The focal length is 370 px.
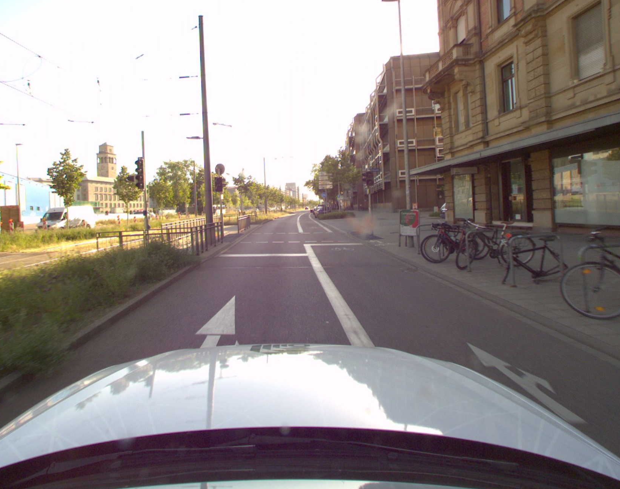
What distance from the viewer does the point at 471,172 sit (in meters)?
18.7

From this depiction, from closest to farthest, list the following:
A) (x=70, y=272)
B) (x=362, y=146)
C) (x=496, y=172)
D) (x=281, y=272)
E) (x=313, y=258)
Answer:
(x=70, y=272) < (x=281, y=272) < (x=313, y=258) < (x=496, y=172) < (x=362, y=146)

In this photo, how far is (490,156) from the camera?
15859mm

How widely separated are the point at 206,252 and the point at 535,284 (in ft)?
29.8

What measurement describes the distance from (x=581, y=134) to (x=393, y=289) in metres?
9.08

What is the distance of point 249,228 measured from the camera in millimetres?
25431

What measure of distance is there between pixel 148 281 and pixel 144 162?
7361 mm

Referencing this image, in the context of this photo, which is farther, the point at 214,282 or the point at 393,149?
the point at 393,149

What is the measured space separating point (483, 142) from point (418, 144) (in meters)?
33.0

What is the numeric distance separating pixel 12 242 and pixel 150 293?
52.0ft

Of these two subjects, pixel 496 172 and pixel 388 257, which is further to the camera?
pixel 496 172

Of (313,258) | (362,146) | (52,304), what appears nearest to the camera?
(52,304)

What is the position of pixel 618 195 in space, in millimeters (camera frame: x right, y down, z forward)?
(9258, -1543, 11940)

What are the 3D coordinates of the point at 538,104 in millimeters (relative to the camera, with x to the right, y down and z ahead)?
(8749, -5422, 14569)

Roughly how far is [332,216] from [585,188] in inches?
1225

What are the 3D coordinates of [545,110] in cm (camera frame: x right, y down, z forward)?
(882, -505, 1423)

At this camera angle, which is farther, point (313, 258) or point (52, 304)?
point (313, 258)

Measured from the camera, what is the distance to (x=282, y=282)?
24.5 ft

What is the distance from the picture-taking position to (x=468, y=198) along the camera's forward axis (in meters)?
20.1

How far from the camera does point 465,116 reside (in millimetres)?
20008

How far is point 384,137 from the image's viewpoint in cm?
5532

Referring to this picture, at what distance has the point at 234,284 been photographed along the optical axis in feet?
23.8

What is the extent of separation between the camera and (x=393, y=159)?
50.3 metres
